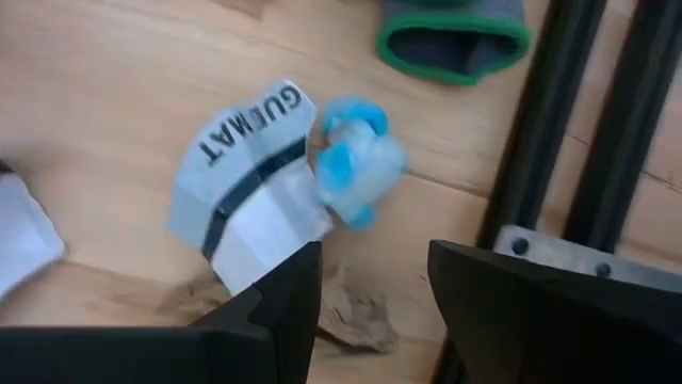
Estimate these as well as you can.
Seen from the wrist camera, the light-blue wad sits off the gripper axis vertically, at 0.5 inches up.
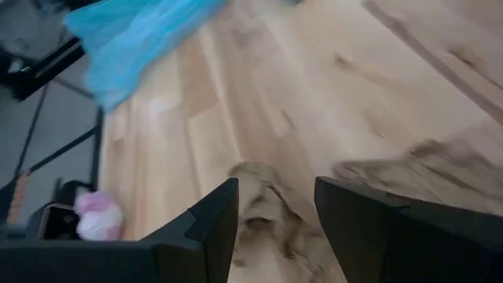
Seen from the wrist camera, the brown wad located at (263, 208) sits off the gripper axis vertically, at 1.9 inches down.
